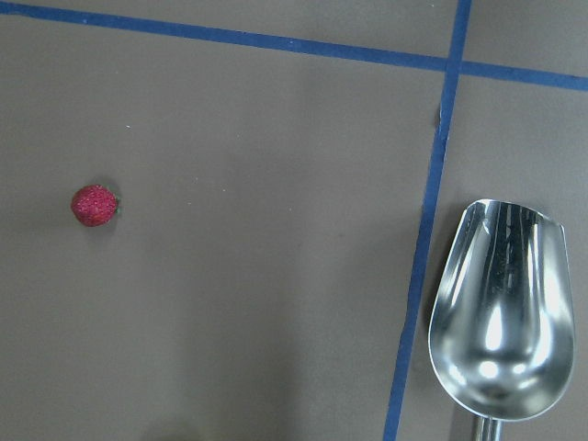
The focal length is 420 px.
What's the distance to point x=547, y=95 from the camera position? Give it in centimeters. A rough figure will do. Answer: About 31cm.
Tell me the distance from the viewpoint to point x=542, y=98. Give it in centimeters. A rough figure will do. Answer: About 31cm.
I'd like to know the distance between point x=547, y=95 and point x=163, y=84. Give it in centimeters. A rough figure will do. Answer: About 29cm.
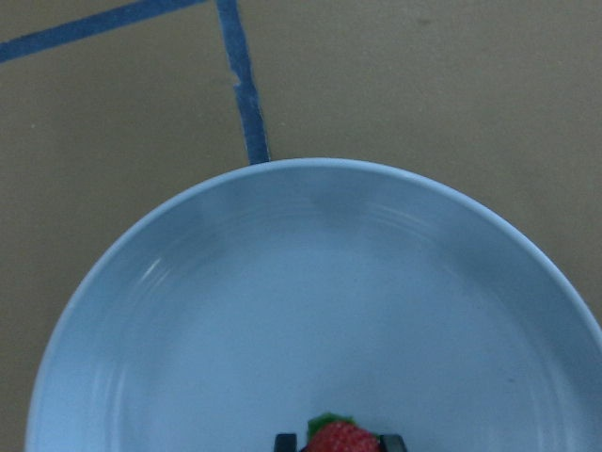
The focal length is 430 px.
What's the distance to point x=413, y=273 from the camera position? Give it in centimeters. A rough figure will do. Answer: About 16cm.
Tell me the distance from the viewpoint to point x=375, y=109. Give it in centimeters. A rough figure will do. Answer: About 18cm.
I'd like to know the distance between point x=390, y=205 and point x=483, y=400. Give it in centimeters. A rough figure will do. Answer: About 8cm.
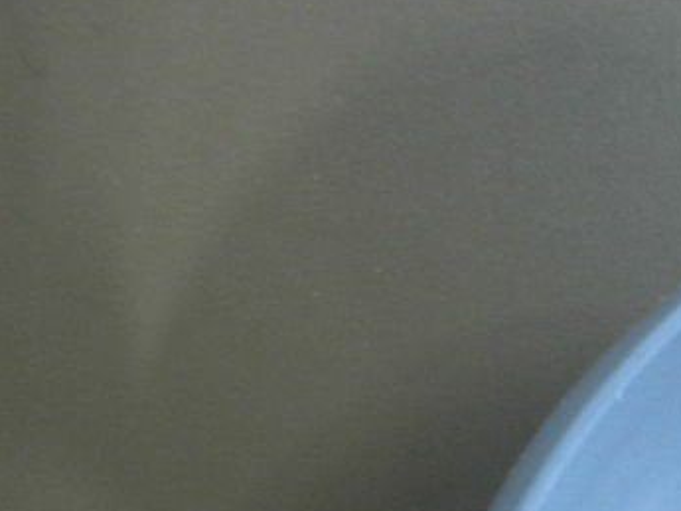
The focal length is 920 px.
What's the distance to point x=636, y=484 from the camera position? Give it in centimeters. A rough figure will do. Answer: About 18cm.
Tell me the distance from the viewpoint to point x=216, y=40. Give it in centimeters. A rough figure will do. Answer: About 17cm.
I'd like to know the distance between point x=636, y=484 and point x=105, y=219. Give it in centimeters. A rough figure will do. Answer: About 11cm.
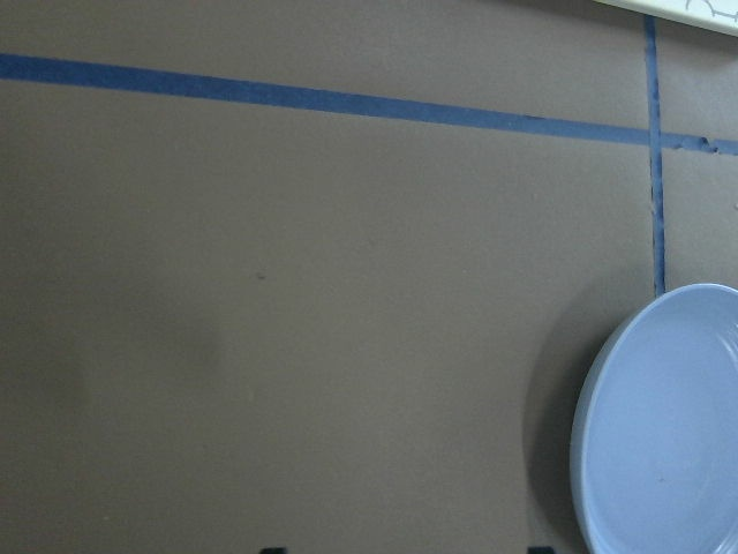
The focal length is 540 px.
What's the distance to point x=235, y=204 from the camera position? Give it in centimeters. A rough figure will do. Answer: About 24cm.
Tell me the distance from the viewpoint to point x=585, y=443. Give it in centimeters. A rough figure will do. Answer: About 29cm.
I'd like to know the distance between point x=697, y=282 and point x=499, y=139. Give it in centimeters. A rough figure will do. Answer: About 17cm.
